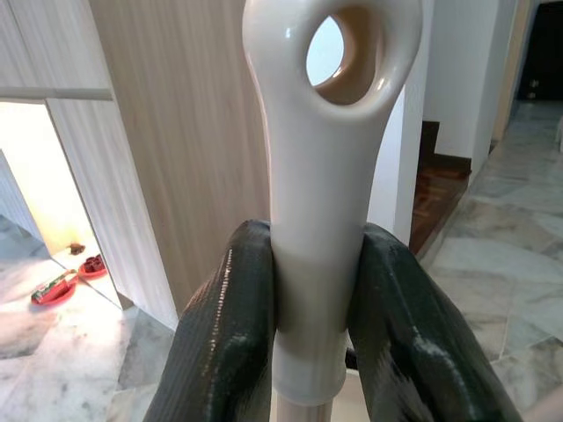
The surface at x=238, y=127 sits 1029 millimetres from the camera.
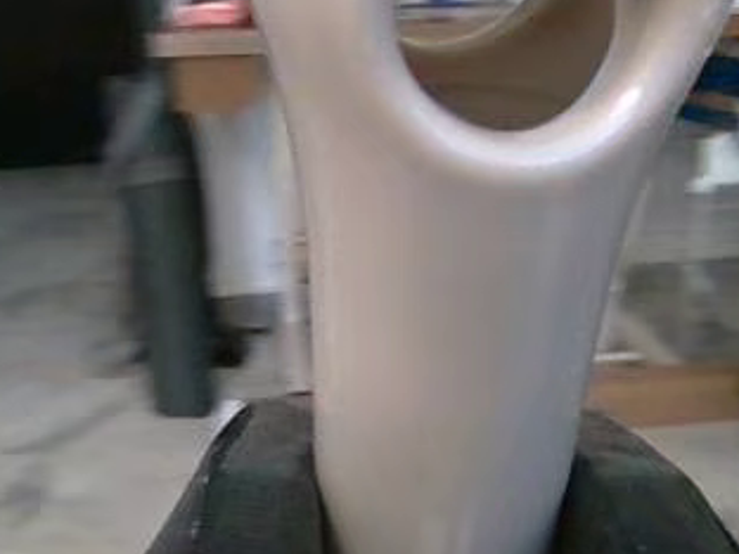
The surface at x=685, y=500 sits 75 millimetres from the camera.
